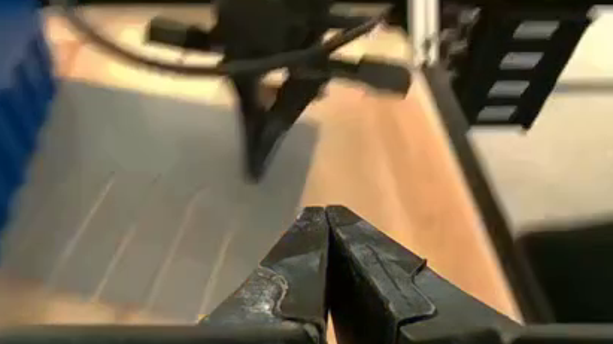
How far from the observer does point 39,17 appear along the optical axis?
34.8cm

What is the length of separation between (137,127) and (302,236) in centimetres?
32.8

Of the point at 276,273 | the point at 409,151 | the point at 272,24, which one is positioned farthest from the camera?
the point at 409,151

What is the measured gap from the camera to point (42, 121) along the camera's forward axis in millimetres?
372

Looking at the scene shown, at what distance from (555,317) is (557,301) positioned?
0.045 feet

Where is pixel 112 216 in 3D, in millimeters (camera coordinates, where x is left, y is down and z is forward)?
(132, 30, 324)

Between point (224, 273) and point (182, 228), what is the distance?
4.5 cm

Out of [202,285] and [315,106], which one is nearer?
[202,285]

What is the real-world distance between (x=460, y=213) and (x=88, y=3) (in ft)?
1.415

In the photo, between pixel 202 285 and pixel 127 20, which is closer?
pixel 202 285

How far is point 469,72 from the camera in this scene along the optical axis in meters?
0.589

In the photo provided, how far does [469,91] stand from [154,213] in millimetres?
436

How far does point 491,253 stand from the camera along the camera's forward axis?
324 millimetres

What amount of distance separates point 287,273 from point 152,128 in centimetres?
33.7

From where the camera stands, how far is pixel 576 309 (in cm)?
31.7

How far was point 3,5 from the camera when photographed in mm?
285

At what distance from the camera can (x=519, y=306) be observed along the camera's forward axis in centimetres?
30.0

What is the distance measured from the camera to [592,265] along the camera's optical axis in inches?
13.54

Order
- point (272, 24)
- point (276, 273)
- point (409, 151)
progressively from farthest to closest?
point (409, 151) > point (272, 24) > point (276, 273)

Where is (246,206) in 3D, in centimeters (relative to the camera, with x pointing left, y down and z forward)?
(4.2, 2.4, 33.9)

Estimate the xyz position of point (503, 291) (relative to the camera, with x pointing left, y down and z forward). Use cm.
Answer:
(-12.1, 7.3, 30.6)

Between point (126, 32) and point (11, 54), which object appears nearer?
point (11, 54)

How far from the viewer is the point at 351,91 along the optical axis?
1.397 feet
